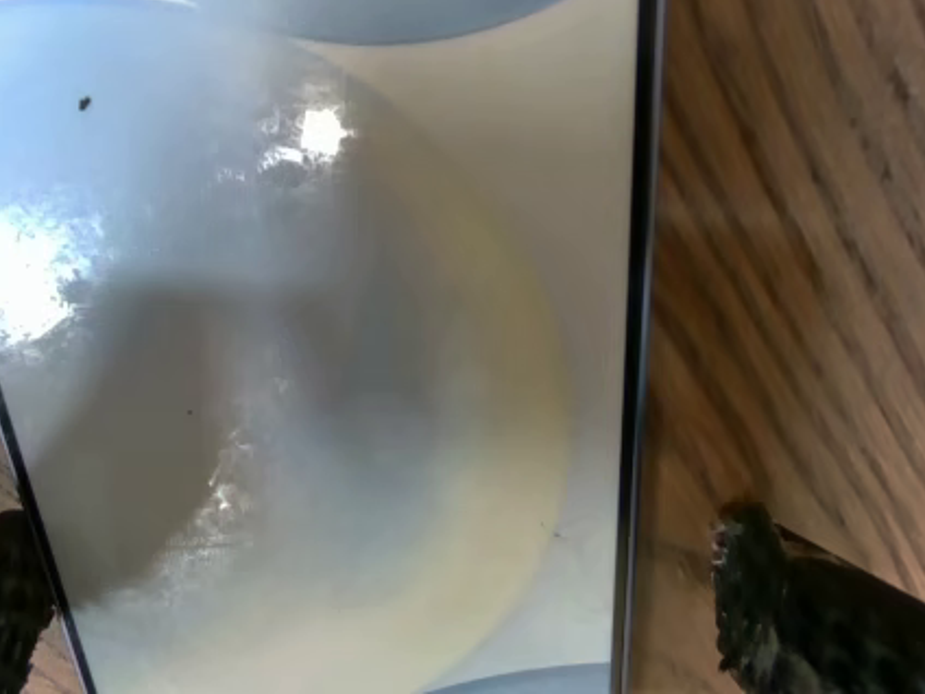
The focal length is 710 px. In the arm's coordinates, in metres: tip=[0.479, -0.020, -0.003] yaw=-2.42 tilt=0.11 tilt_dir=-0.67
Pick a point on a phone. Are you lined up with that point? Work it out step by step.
Phone: pixel (278, 118)
Spot straight below the gripper: (387, 553)
Gap right in the picture ≈ -0.012 m
Gap up in the picture ≈ 0.056 m
Picture right, in the arm's axes = (cos(yaw), sin(yaw)) = (cos(-2.42), sin(-2.42)) = (-0.751, -0.661)
Picture up, in the arm's axes = (-sin(yaw), cos(yaw)) = (0.661, -0.751)
Move = gap right * picture right + gap up * picture up = -0.012 * (-0.751, -0.661) + 0.056 * (0.661, -0.751) = (0.046, -0.034) m
Target = tip + move = (0.479, -0.020) + (0.046, -0.034) = (0.525, -0.054) m
Distance to move = sqrt(0.046^2 + (-0.034)^2) = 0.057 m
Lined up (within 0.02 m)? 0.057 >= 0.02, so no
